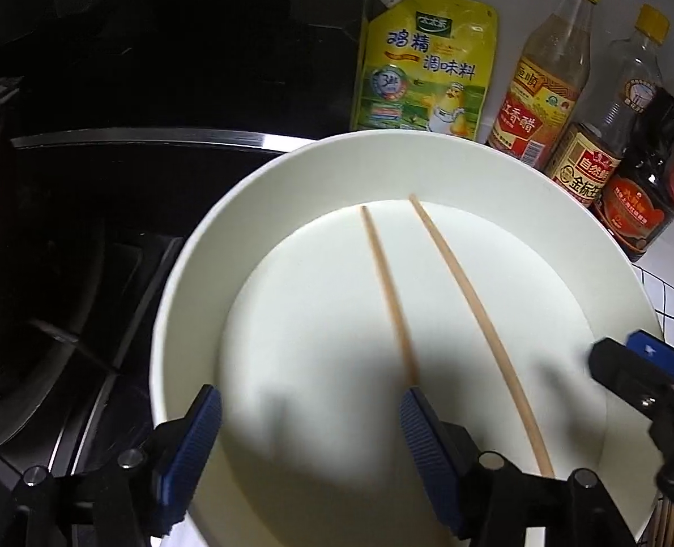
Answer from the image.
- How far does the wide cream plate located at <175, 320> lie from the point of view of this shot in centimetres? If something is missing from the image, reply "skip".
- roughly 13.4 cm
